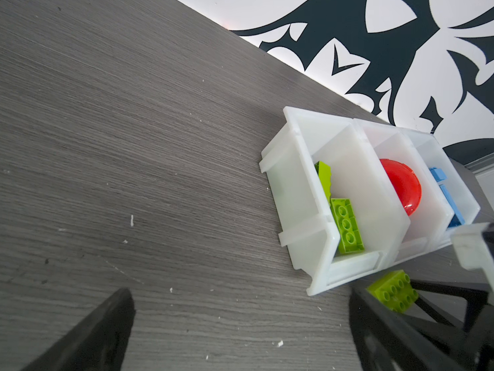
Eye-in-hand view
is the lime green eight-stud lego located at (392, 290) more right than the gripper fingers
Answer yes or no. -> Yes.
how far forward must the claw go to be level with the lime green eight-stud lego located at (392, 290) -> I'd say 0.102m.
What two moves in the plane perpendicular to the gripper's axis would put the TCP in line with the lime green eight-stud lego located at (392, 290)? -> Go 0.171m right and 0.129m down.
